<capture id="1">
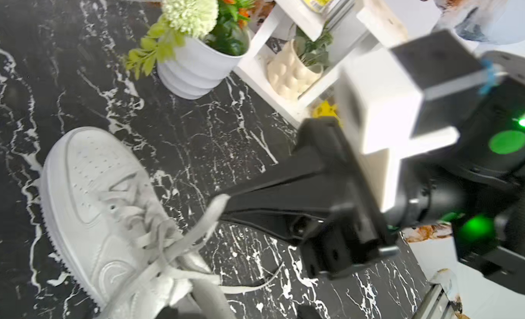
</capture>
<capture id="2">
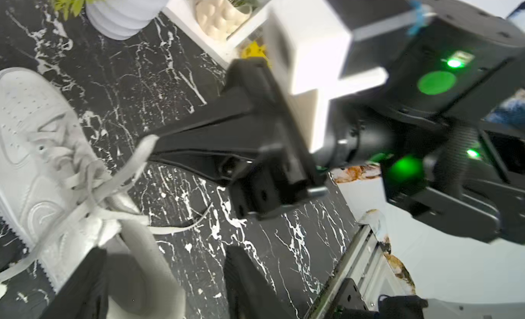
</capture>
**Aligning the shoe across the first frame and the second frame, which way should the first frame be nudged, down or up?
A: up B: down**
A

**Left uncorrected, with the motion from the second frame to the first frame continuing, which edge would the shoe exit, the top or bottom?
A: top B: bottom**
B

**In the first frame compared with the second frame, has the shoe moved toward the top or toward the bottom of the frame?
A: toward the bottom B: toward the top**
A

